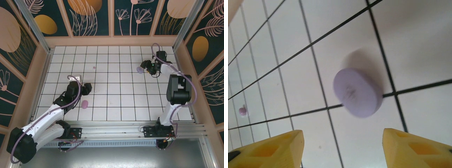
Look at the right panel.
To bring the jaws onto the closed lavender charging case at <357, 91> vertically in the wrist view, the gripper should travel 0.3 cm up.
For the fingers to line up with the closed lavender charging case at <357, 91>, the hand should shift 1.6 cm to the right.
In this image, the depth of the closed lavender charging case at <357, 91> is roughly 14.2 cm.
